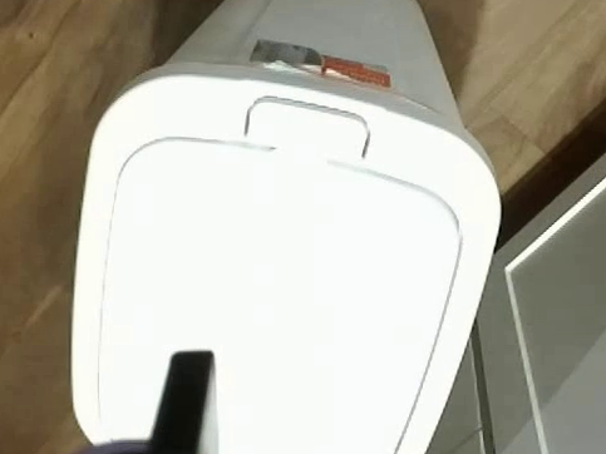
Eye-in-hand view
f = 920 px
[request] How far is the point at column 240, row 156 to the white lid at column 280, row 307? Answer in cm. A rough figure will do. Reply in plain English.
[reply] Roughly 13 cm.
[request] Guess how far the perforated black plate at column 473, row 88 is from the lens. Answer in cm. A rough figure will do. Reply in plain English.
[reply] I can't see the perforated black plate here.
